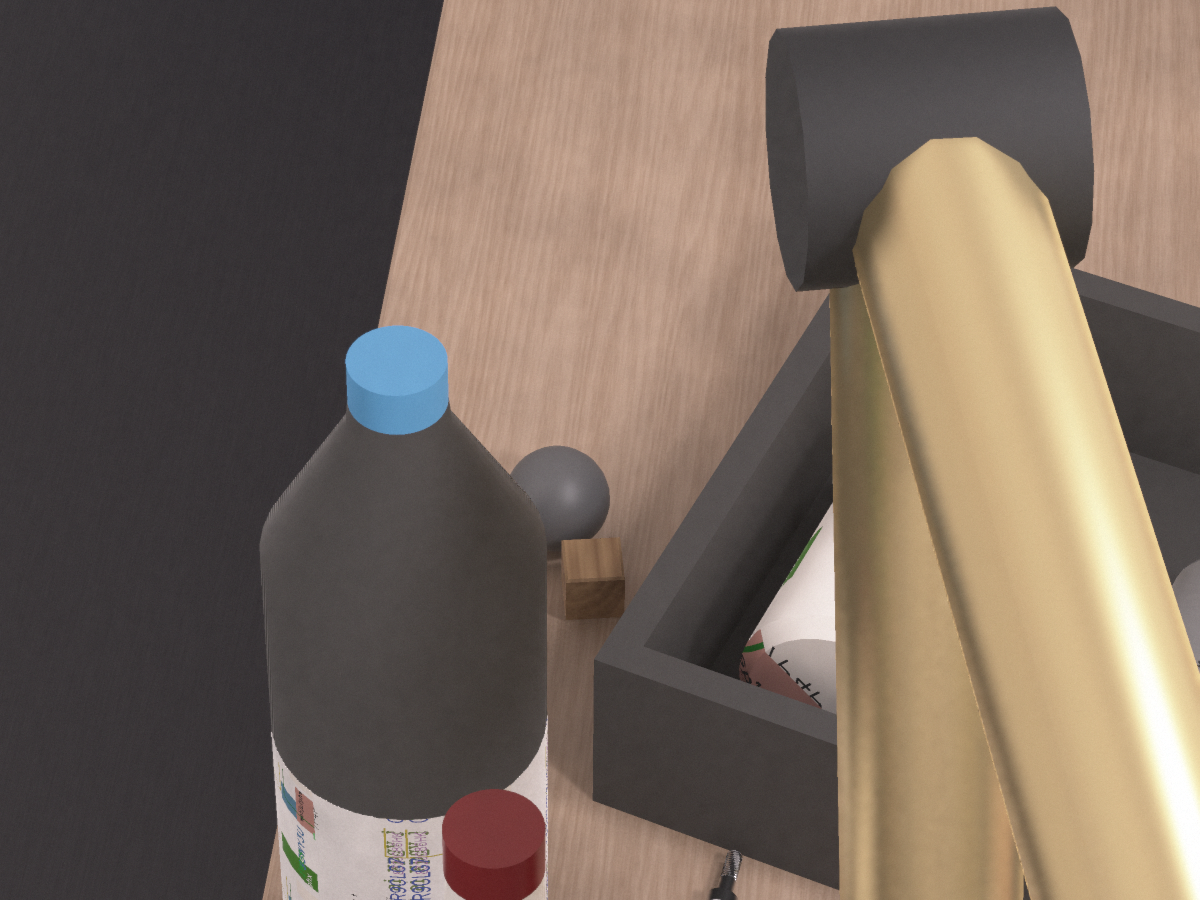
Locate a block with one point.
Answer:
[592,578]

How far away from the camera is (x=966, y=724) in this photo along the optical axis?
50.70 inches

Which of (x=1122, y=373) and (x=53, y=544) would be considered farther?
(x=53, y=544)

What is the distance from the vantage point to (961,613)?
3.694 ft

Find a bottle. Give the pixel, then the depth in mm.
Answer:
(399, 633), 1334 mm

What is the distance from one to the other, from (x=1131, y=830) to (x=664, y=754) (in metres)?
0.519

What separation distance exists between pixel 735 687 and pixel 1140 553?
0.434 meters

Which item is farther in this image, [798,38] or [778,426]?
[778,426]

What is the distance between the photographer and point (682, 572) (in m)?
1.577

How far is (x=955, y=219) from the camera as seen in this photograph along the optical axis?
3.883 feet

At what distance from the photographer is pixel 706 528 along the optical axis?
1.592 meters

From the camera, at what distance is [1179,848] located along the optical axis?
105.2cm

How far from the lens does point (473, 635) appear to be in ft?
4.396

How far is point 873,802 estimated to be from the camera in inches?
51.38

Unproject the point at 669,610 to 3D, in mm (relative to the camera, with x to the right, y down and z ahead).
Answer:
(24, 56, 1568)

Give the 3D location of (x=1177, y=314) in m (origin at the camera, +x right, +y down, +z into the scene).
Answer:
(0.216, -0.051, 1.673)

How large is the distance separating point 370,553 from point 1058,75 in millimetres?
262

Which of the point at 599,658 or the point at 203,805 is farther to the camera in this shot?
the point at 203,805

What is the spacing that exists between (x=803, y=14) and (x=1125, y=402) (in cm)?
29.1
